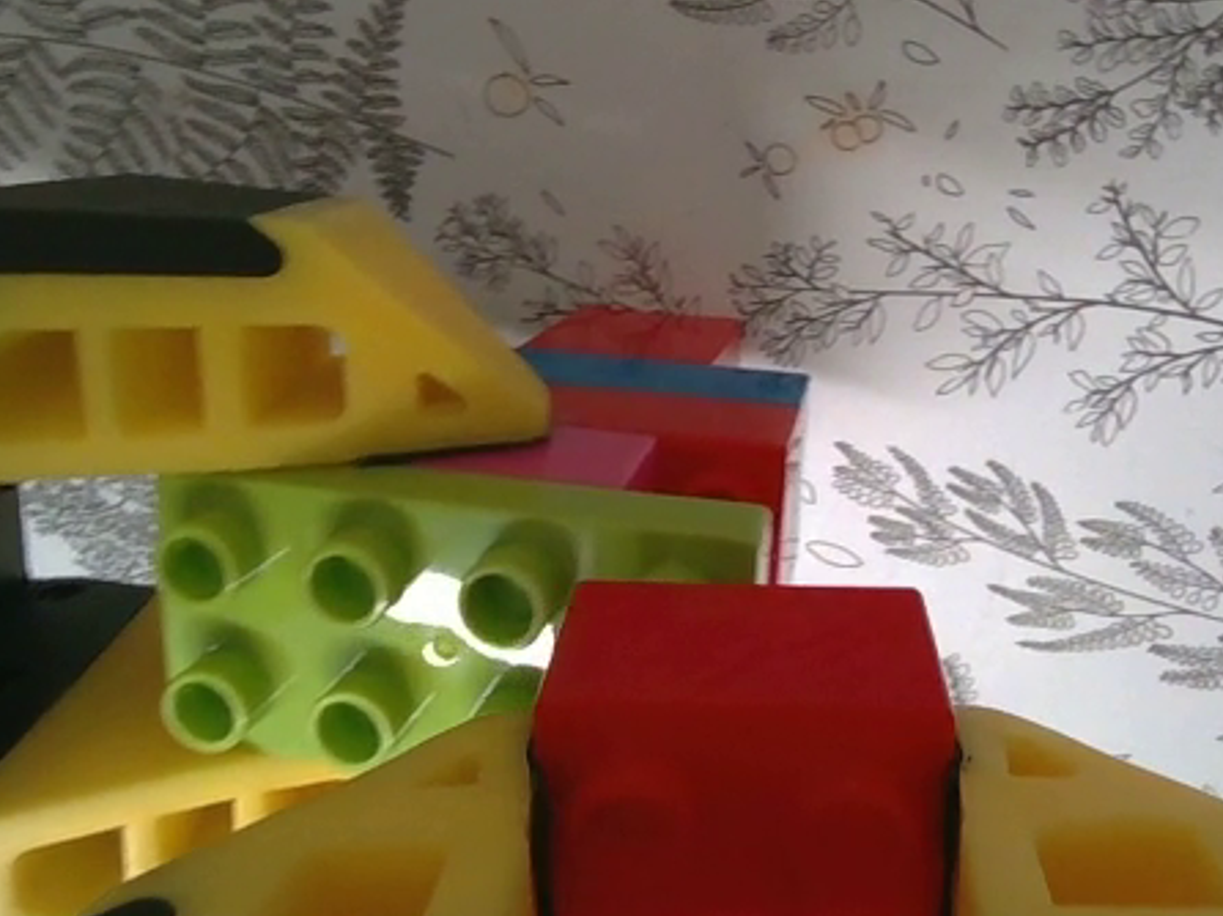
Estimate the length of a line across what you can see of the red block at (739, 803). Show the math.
Actual span ~ 3.0 cm
Edge pixels: (547, 803), (950, 803)
Apparent span = 950 - 547 = 403 px
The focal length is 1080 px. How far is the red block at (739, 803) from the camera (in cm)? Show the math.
Distance = focal length * actual span / apparent span = 1080 * 3.0 / 403 = 8.0 cm
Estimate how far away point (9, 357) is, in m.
0.10
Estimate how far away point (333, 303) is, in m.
0.11
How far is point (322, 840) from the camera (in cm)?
7.1
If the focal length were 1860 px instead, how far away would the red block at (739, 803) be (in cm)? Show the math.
Distance = focal length * actual span / apparent span = 1860 * 3.0 / 403 = 13.8 cm
